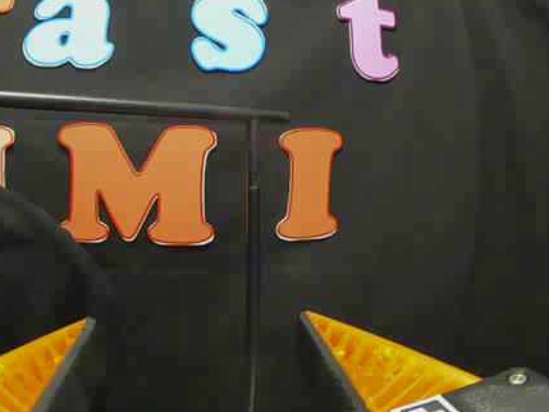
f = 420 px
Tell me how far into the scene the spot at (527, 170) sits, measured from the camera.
41.1 in
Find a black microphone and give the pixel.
black microphone not visible
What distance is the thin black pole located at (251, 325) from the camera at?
22.2 in
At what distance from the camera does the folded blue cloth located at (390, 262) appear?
not visible
